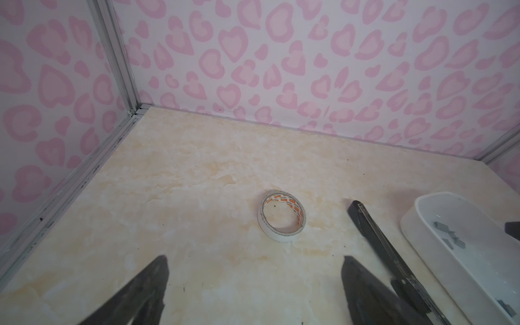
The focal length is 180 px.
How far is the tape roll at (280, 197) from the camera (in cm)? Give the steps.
Actual span: about 9.4 cm
Edges: (265, 233), (296, 198)
Apparent span = sqrt((296 - 265)^2 + (233 - 198)^2) = 47 px
Distance from the camera = focal length * actual span / apparent span = 180 * 9.4 / 47 = 36.0 cm
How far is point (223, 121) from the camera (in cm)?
55.2
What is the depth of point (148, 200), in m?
0.351
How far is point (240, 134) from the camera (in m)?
0.524
